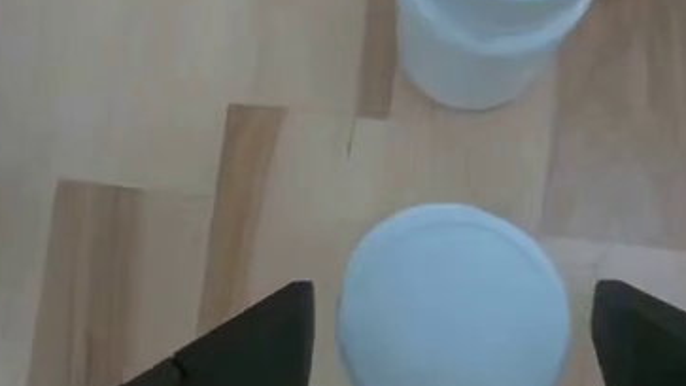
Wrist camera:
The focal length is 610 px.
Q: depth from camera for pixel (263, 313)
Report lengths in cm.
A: Approx. 9.1 centimetres
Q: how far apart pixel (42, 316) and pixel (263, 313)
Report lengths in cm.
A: Approx. 10.5 centimetres
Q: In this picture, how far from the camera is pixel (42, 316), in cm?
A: Approx. 17.0 centimetres
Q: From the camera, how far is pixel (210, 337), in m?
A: Approx. 0.082 metres
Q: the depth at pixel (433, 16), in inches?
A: Approx. 4.5 inches
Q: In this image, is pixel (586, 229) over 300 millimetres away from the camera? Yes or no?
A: No
